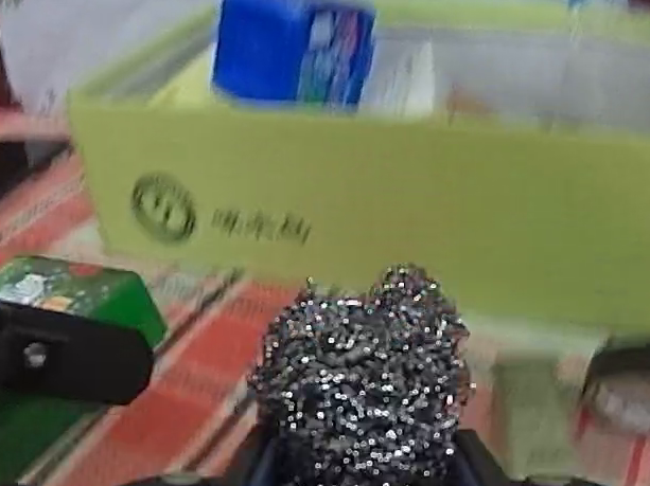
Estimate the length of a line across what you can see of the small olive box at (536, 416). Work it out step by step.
True span ~ 2.8 cm
Edges: (489, 418), (575, 415)
Apparent span = sqrt((575 - 489)**2 + (418 - 415)**2) = 86 px
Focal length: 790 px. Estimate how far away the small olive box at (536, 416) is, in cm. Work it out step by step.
Depth = focal length * true span / apparent span = 790 * 2.8 / 86 = 25.7 cm
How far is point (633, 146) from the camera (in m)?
0.261
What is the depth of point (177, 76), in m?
0.404
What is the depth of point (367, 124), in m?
0.294
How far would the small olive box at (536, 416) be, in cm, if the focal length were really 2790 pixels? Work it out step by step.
Depth = focal length * true span / apparent span = 2790 * 2.8 / 86 = 90.8 cm
